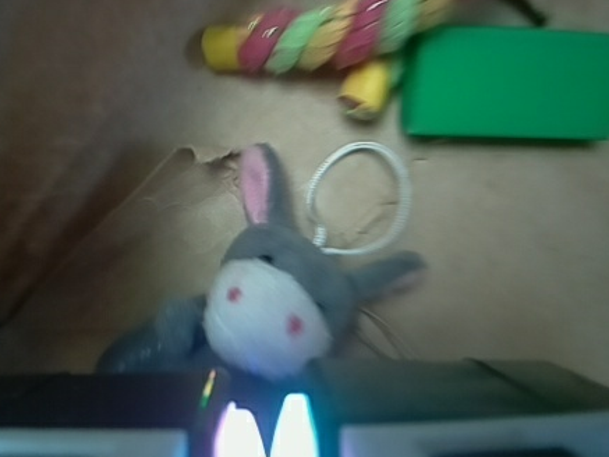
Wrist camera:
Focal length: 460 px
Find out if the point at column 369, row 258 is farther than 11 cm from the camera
Yes
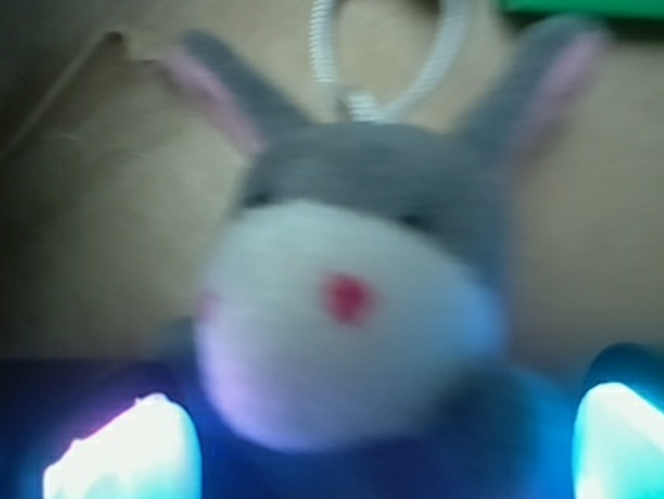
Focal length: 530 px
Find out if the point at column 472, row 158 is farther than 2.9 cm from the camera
Yes
